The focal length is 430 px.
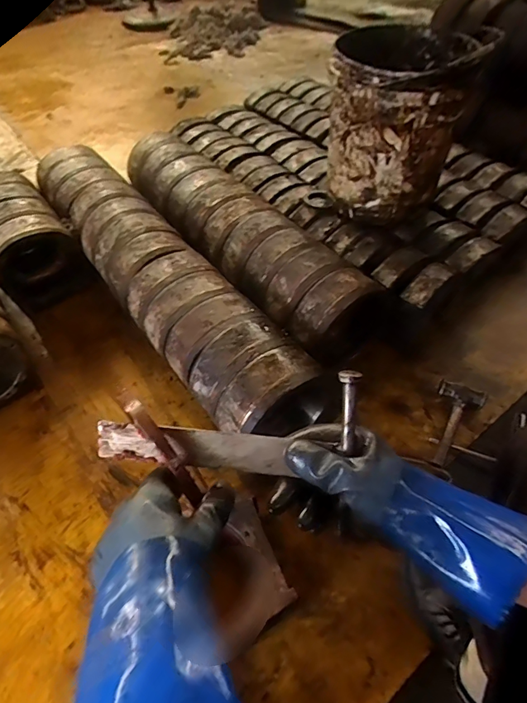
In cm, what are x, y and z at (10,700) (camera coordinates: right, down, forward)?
(-40.2, 55.3, 68.9)

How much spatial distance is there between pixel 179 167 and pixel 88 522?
2.914 feet

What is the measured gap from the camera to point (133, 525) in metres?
0.34

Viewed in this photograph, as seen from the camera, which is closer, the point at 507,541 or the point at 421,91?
the point at 507,541

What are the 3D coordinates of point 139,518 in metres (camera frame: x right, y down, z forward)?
(-0.096, 0.129, 0.336)

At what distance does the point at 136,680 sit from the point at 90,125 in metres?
2.02

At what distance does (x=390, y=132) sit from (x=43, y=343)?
96.3cm

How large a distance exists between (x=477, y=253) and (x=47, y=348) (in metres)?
1.08

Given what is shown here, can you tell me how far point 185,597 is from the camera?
0.30 metres

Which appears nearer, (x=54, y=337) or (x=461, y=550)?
(x=461, y=550)

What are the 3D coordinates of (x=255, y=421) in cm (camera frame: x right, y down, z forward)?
(-1.4, 11.8, 73.6)

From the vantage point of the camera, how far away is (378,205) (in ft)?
3.37

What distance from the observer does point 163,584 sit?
11.66 inches

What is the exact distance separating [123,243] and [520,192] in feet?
3.35

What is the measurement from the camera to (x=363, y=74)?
2.621 feet

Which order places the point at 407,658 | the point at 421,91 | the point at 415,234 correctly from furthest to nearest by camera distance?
the point at 415,234 > the point at 421,91 > the point at 407,658

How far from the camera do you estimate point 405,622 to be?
718mm

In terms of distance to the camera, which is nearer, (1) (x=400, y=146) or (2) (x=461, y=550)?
(2) (x=461, y=550)

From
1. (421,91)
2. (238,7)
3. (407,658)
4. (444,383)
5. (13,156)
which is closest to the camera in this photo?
(407,658)

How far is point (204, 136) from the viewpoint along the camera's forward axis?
141.9 cm

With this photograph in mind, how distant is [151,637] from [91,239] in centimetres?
100.7

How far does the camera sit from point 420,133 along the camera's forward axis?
0.87m

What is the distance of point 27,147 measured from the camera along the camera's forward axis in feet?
5.62
